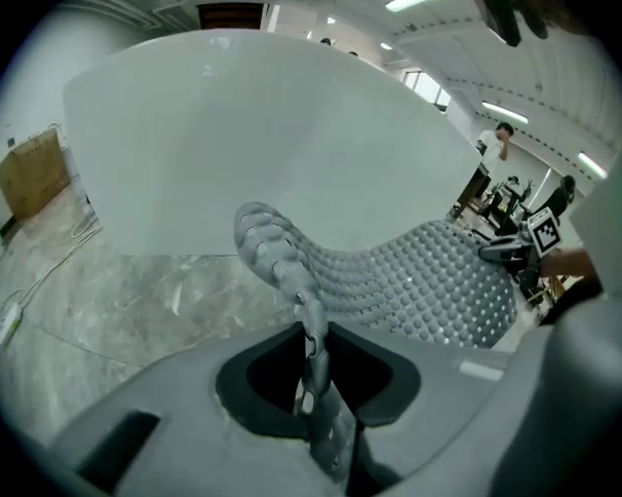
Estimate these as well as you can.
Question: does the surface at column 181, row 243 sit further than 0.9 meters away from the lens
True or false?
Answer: false

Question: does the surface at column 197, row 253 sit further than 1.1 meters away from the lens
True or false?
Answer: false

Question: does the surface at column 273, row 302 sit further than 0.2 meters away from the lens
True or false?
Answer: true

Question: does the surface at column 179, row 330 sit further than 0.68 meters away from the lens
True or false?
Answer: false

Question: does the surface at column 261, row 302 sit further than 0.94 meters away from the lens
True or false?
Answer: false

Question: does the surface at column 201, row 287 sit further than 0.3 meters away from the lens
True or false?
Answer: true

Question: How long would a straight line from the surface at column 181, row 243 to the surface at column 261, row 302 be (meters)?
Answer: 0.324

